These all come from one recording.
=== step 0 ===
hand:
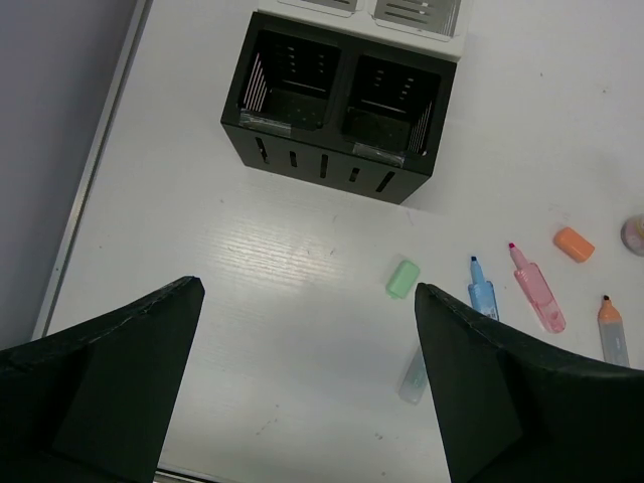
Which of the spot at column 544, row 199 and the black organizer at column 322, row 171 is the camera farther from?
spot at column 544, row 199
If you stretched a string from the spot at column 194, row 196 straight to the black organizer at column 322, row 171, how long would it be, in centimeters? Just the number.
16.0
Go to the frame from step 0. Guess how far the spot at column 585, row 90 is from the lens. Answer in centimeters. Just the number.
48.9
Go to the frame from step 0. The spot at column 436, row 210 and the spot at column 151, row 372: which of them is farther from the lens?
spot at column 436, row 210
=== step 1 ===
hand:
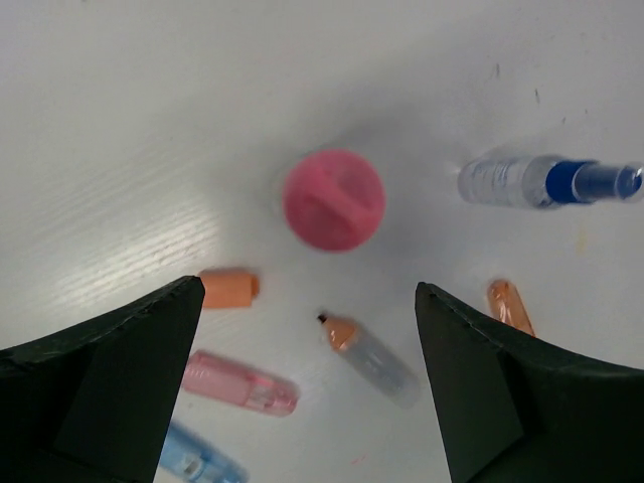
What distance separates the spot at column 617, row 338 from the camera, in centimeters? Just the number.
33.1
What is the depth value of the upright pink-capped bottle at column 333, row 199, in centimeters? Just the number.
14.9
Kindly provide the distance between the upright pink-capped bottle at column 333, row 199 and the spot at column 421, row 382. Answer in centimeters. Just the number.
21.9
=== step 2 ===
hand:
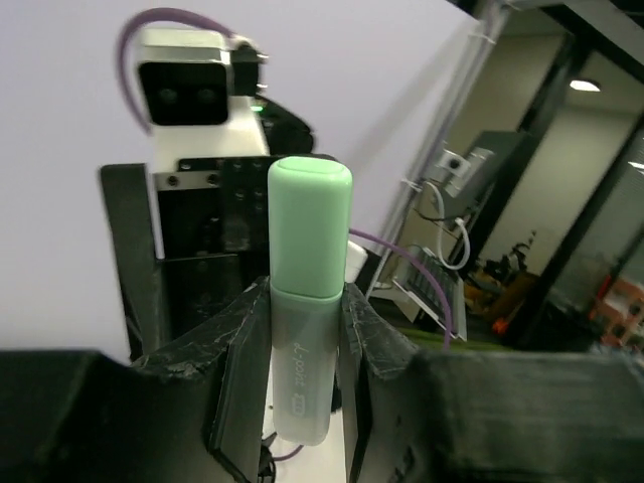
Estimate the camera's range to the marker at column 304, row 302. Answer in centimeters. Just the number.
13.0
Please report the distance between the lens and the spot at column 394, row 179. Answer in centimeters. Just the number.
82.5
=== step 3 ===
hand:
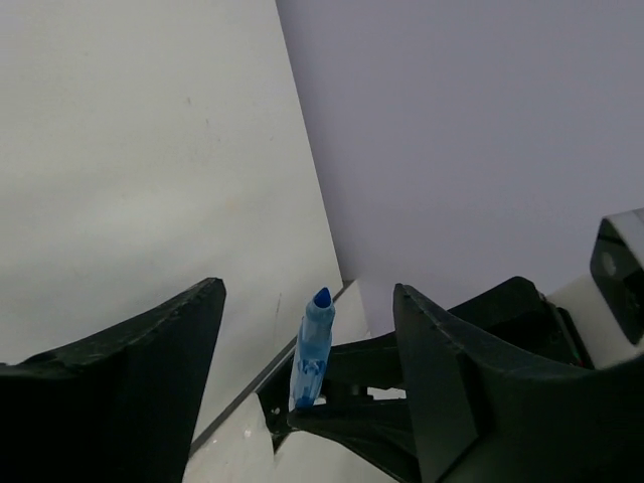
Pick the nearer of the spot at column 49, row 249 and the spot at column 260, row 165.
spot at column 49, row 249
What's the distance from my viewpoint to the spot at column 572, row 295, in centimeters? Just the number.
19.2
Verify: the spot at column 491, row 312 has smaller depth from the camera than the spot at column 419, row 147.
Yes.
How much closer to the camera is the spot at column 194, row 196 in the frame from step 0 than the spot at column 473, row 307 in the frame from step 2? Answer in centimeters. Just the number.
375.2
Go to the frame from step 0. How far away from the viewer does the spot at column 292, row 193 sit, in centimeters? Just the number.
46.4
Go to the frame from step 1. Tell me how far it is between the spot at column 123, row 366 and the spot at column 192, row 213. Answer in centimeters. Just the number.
18.5
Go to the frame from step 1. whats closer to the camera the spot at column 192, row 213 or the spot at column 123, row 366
spot at column 123, row 366
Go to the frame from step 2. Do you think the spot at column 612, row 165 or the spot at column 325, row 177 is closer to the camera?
spot at column 325, row 177
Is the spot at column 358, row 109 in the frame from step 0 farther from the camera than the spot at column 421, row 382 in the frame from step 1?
Yes.
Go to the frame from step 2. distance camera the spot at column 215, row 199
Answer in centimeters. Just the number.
20.8
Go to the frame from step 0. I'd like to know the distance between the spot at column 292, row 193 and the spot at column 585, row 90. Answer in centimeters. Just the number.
38.8
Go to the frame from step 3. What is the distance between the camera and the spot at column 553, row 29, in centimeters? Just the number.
59.0
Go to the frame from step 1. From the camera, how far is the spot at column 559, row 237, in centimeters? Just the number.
30.9
